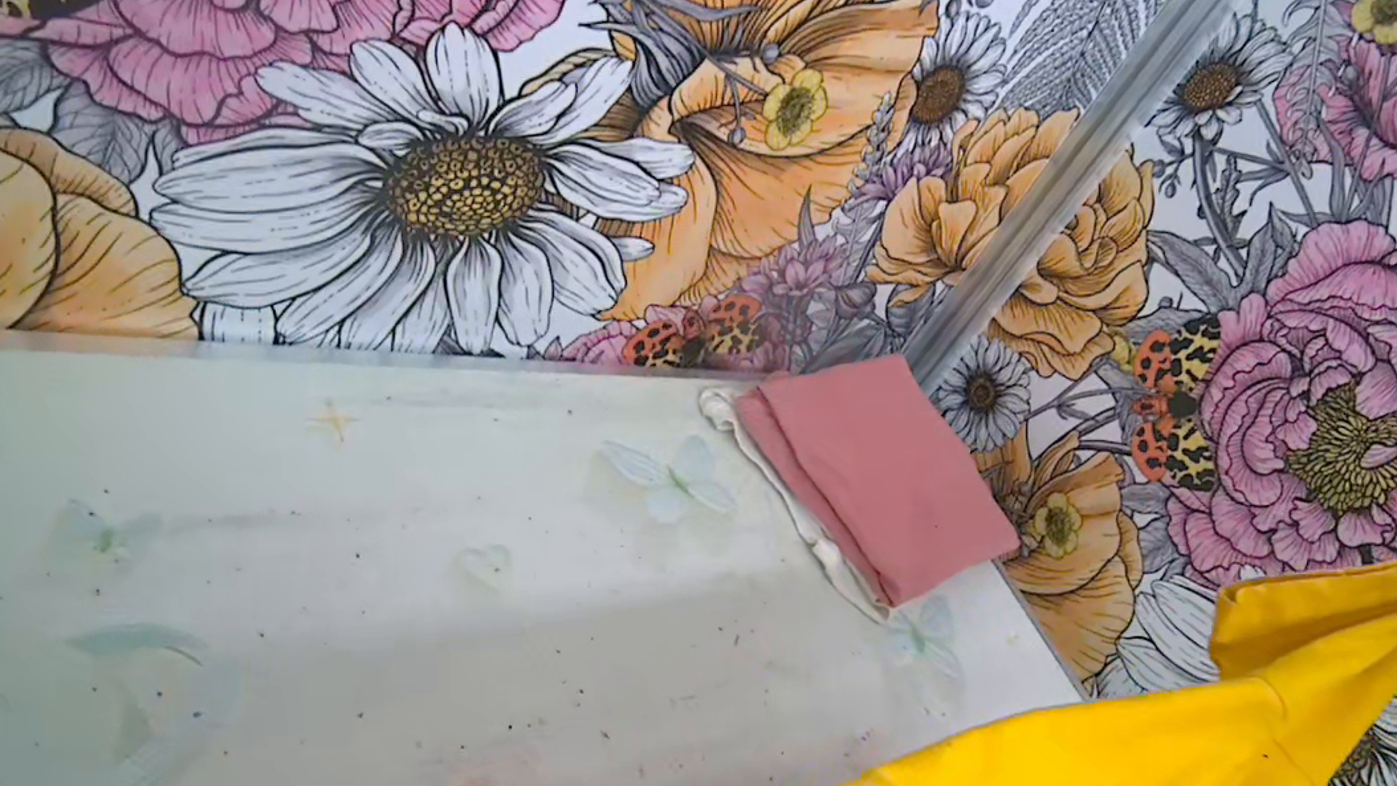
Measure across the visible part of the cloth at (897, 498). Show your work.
Physical size: about 22.0 cm
Endpoints: (809, 373), (951, 575)
Size in the image = sqrt((951 - 809)^2 + (575 - 373)^2) = 247 px
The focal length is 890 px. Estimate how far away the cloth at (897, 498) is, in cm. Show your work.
Distance from the camera = focal length * physical size / size in the image = 890 * 22.0 / 247 = 79.3 cm
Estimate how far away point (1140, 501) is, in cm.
89.8
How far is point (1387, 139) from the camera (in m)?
0.732
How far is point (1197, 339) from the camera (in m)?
0.851
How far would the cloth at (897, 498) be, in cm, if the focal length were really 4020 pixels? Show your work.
Distance from the camera = focal length * physical size / size in the image = 4020 * 22.0 / 247 = 358.1 cm
